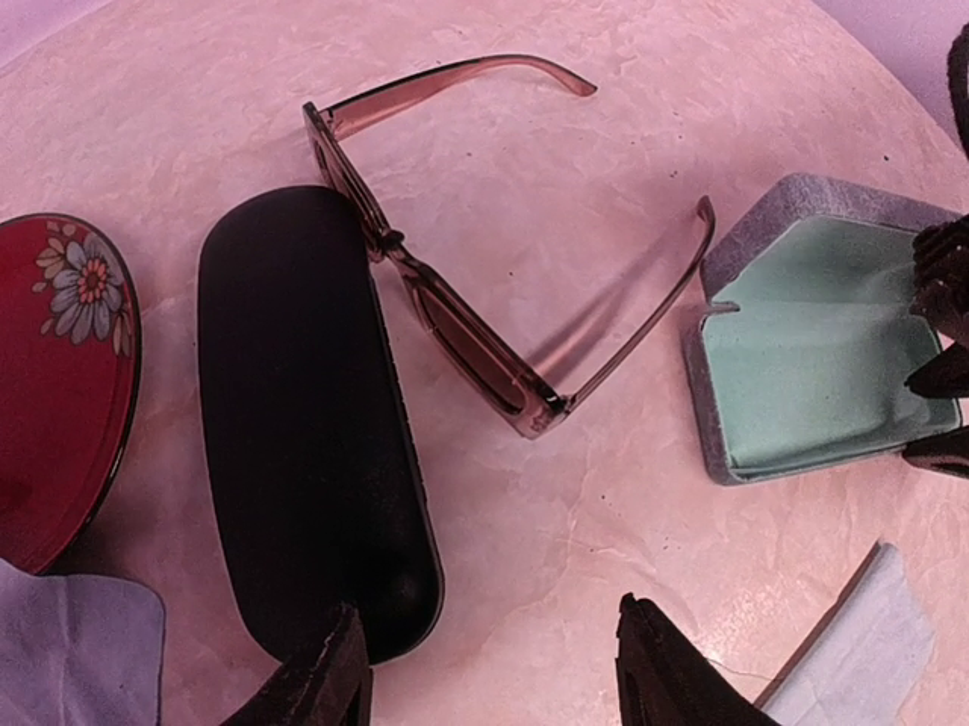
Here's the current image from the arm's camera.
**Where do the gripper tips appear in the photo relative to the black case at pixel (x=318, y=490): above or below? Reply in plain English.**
In the photo, the gripper tips are below the black case at pixel (x=318, y=490).

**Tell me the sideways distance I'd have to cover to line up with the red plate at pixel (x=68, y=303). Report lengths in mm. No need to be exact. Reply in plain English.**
It's 169 mm to the left.

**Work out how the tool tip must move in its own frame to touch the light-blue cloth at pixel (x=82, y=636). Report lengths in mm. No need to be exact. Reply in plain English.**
145 mm to the left, 59 mm down and 17 mm forward in the gripper frame.

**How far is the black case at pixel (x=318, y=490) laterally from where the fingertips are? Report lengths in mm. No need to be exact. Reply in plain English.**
Roughly 47 mm to the left.

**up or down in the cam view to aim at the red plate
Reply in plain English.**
Up, in the image.

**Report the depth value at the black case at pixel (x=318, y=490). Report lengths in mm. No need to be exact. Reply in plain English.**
139 mm, roughly.

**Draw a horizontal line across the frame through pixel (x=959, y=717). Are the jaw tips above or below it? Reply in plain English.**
In the frame, the jaw tips are above pixel (x=959, y=717).

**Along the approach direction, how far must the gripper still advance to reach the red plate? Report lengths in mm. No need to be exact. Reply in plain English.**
The red plate is 102 mm ahead.

